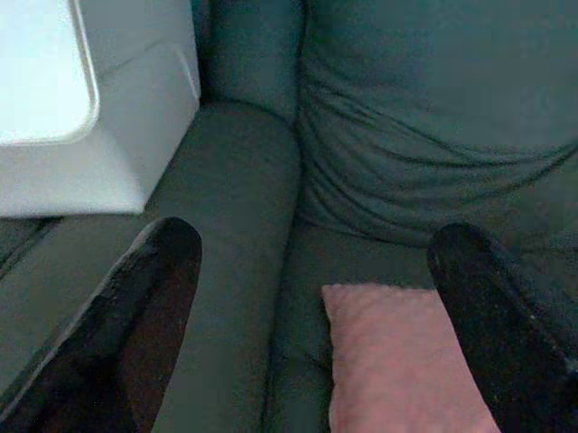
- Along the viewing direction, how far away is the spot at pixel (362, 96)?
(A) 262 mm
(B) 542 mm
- B
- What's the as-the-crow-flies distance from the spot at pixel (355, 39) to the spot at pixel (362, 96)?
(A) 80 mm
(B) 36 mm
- A
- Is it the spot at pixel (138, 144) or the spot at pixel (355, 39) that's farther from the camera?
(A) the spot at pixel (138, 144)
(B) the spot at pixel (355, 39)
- B
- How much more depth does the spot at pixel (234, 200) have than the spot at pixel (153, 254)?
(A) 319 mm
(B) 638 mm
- A
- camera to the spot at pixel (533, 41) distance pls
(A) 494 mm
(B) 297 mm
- A
